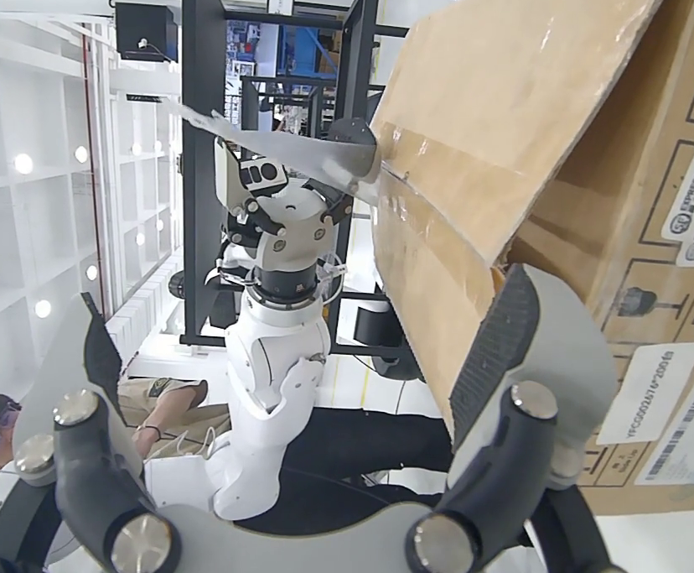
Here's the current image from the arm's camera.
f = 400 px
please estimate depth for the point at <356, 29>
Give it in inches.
It's 31.1 in away.
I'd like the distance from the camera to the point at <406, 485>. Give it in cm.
It's roughly 103.2 cm from the lens.
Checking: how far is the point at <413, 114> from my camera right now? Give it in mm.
Roughly 282 mm from the viewpoint.
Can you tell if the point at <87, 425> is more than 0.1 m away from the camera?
no
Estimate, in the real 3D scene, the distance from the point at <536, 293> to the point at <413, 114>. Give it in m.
About 0.228 m.
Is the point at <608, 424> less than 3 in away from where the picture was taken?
no
